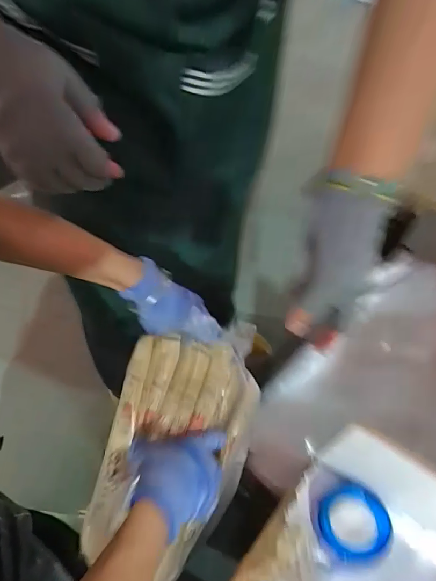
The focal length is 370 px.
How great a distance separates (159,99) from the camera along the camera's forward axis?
446 millimetres

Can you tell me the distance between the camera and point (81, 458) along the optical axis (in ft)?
2.648

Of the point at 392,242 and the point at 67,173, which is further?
the point at 392,242

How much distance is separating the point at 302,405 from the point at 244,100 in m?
0.436

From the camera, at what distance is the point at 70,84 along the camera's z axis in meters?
0.312

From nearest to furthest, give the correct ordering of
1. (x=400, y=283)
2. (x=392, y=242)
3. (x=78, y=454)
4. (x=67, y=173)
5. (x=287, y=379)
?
1. (x=67, y=173)
2. (x=287, y=379)
3. (x=400, y=283)
4. (x=78, y=454)
5. (x=392, y=242)

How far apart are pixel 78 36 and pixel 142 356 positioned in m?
0.320

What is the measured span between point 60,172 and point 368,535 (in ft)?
1.447

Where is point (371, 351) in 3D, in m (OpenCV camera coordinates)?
(0.248, 0.116, 0.646)

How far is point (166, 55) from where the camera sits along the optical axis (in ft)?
1.335

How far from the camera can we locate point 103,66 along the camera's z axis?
15.93 inches

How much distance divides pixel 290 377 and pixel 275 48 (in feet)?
1.491

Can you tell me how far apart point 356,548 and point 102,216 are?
1.696 ft

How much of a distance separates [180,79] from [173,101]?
0.085 ft

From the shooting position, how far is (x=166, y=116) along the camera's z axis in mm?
466

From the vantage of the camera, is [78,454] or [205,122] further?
[78,454]

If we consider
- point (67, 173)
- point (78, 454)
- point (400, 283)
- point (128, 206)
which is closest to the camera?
point (67, 173)

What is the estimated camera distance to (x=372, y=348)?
2.124ft

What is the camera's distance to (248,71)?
1.490 ft

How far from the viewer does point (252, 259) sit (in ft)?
4.026

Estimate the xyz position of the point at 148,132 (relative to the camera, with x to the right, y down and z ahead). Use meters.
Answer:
(-0.090, -0.178, 0.477)

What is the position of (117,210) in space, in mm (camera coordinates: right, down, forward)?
(-151, -104, 549)
